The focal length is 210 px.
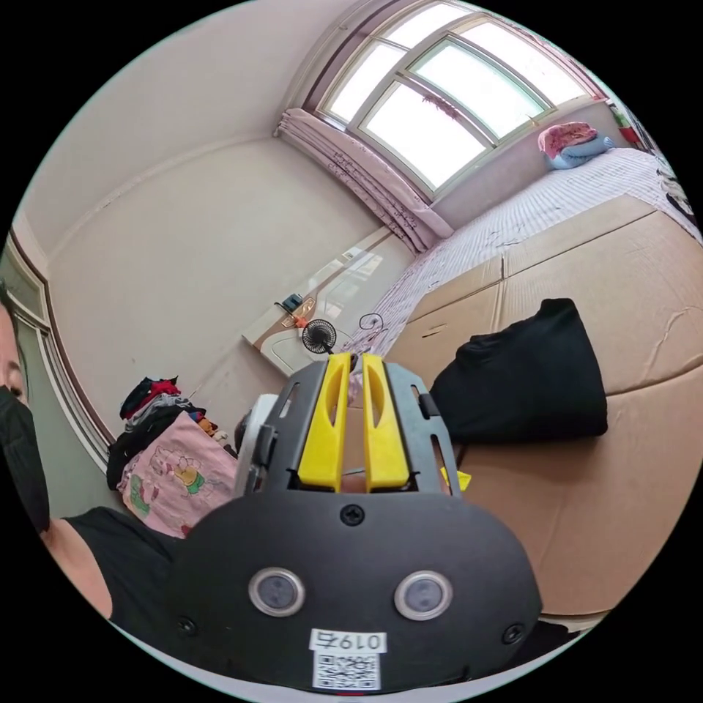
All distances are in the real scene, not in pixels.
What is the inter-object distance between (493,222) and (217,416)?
2.35 metres

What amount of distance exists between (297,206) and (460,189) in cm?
170.5

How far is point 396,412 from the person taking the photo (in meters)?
0.08

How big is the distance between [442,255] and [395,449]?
184.7 centimetres

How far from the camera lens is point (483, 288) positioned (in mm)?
607

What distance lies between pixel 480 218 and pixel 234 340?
94.04 inches

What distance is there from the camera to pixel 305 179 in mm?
1823

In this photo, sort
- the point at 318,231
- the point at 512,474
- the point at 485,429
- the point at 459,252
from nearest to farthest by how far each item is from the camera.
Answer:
the point at 512,474, the point at 485,429, the point at 459,252, the point at 318,231

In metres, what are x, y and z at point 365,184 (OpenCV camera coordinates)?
(0.130, -1.976, 1.900)

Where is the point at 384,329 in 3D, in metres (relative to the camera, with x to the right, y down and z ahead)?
(0.174, -0.156, 1.194)

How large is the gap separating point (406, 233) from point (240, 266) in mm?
1825

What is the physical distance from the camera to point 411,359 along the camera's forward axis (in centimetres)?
67.1

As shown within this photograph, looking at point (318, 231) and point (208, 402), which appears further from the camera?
point (318, 231)

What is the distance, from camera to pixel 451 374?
40.8 cm

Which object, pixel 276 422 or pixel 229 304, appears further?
pixel 229 304

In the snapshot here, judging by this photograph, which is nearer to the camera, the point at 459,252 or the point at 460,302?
the point at 460,302

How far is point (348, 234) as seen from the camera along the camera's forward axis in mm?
1941

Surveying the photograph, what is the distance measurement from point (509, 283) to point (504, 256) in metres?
0.26

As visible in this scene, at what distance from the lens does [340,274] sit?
169.1 cm

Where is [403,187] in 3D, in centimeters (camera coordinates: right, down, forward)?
(54.0, -184.2, 177.0)

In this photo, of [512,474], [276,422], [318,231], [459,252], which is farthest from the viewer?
[318,231]

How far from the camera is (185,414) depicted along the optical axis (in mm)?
778

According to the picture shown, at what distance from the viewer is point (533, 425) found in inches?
7.31
